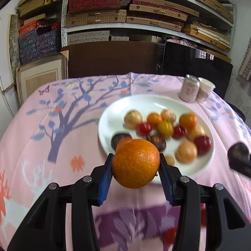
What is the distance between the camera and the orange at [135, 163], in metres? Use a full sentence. Along the camera's viewing axis, the orange at [135, 163] is 0.087 metres out.
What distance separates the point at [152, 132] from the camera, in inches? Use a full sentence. The camera sees the point at [152, 132] at a depth of 10.1 inches.
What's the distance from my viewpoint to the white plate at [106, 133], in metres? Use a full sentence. In this image, the depth of the white plate at [106, 133] is roughly 0.230 metres.
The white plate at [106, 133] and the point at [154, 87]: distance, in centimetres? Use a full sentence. A string stretched from the white plate at [106, 133] to the point at [154, 87] would measure 30.9 centimetres.
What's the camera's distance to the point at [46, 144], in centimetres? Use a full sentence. Along the camera's viewing axis, the point at [46, 144] is 23.0 centimetres out.
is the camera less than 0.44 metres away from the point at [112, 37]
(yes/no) No.
